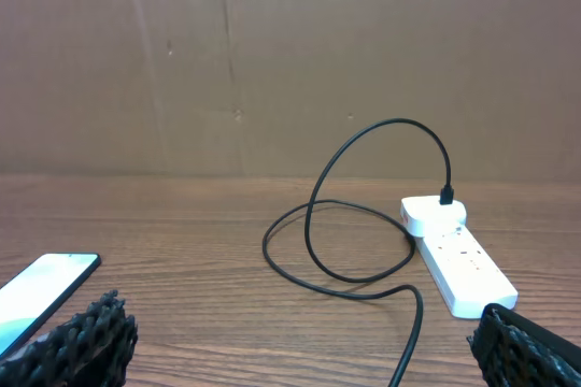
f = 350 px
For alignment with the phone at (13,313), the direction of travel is left.
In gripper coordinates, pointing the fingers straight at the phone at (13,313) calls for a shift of 29cm left and 18cm down.
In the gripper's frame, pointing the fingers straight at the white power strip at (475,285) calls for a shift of 16cm right and 15cm down.
